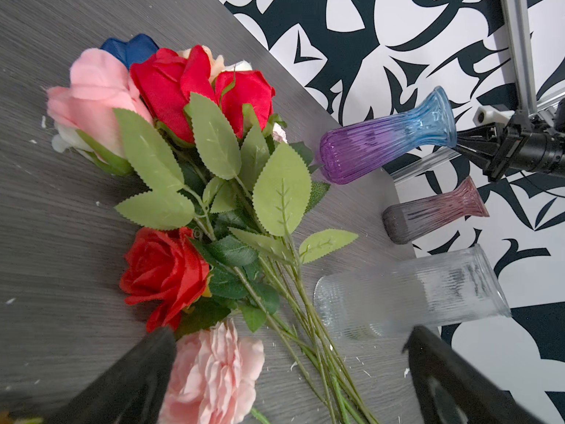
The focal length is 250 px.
Work out which of the spot at pixel (259, 297) and the spot at pixel (509, 276) is closer to the camera.
the spot at pixel (259, 297)
Taking depth into account, what's the distance between the spot at pixel (168, 330) and the spot at pixel (509, 276)? In cm, please.
87.2 centimeters
Which of the spot at pixel (101, 313) and the spot at pixel (168, 330) is the camera farther from?
the spot at pixel (101, 313)
Which is closer to where the photo was taken from, the spot at pixel (399, 86) or the spot at pixel (44, 81)?
the spot at pixel (44, 81)
What's the camera depth reading for the spot at pixel (438, 238)? In cm, please.
80.5 centimeters
